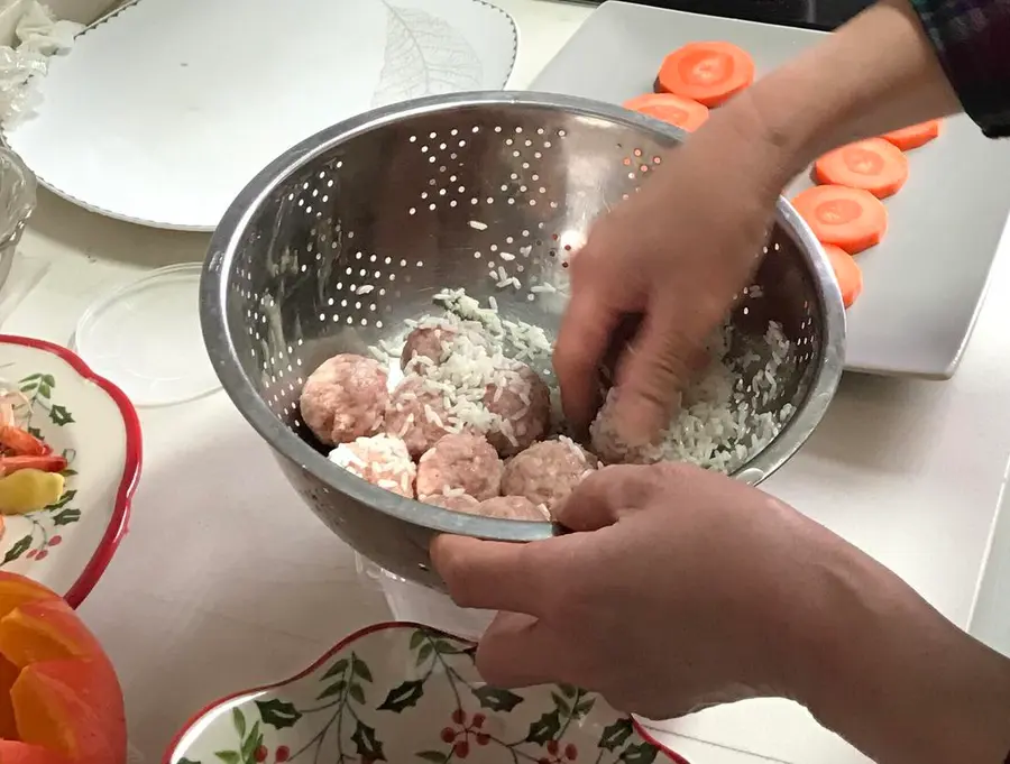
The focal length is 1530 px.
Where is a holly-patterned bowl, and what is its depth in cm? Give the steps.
Location: (410, 712)
Edges: (190, 721), (683, 762)
Size in pixels = sqrt((683 - 190)^2 + (762 - 721)^2) = 495 px
Physical size: about 18.1 cm
Depth = focal length * physical size / size in pixels = 1530 * 18.1 / 495 = 55.9 cm
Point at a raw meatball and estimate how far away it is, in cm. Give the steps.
Location: (547, 471)
Edges: (502, 487), (591, 456)
Size in pixels = sqrt((591 - 502)^2 + (487 - 456)^2) = 94 px
Physical size: about 3.8 cm
Depth = focal length * physical size / size in pixels = 1530 * 3.8 / 94 = 61.9 cm
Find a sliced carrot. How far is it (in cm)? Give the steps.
Location: (706, 72)
Edges: (657, 77), (753, 67)
Size in pixels = sqrt((753 - 657)^2 + (77 - 67)^2) = 97 px
Physical size: about 5.4 cm
Depth = focal length * physical size / size in pixels = 1530 * 5.4 / 97 = 85.2 cm
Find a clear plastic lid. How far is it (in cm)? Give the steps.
Location: (150, 339)
Edges: (132, 283), (171, 403)
Size in pixels = sqrt((171 - 132)^2 + (403 - 283)^2) = 126 px
Physical size: about 6.0 cm
Depth = focal length * physical size / size in pixels = 1530 * 6.0 / 126 = 72.9 cm
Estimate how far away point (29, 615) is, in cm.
53.1
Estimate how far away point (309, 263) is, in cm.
65.9
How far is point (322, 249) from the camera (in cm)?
66.3
